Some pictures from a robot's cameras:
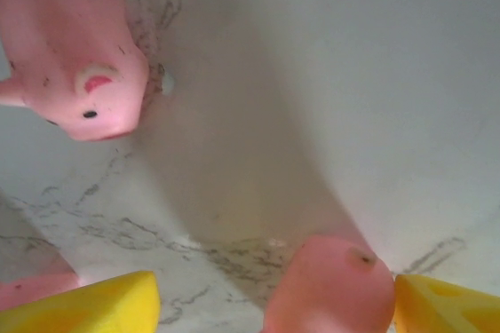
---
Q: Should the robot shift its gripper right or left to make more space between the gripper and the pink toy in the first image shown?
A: left
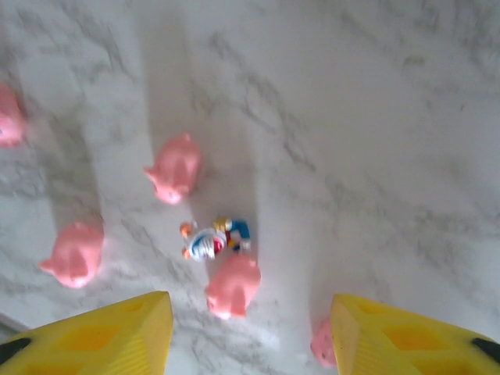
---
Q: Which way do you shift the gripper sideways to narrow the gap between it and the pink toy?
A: left
